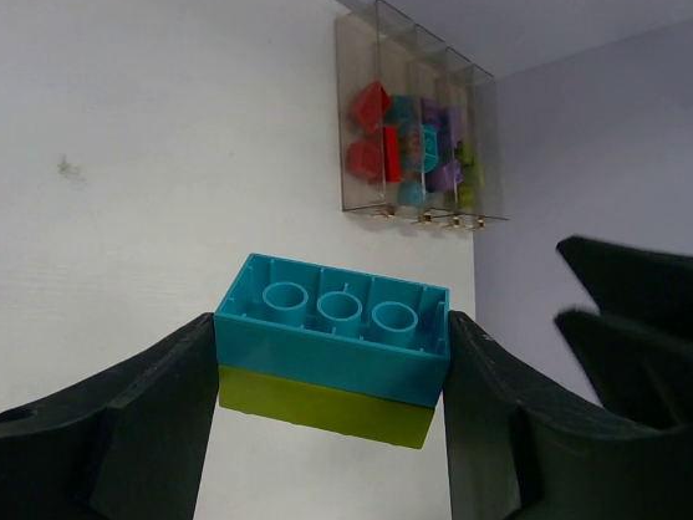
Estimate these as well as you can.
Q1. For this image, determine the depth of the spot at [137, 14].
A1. 36.9 cm

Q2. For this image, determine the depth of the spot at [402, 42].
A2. 63.5 cm

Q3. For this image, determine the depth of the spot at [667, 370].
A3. 19.3 cm

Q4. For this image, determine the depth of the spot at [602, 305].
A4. 27.5 cm

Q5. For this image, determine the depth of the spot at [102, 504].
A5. 7.3 cm

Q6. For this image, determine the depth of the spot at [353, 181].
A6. 54.2 cm

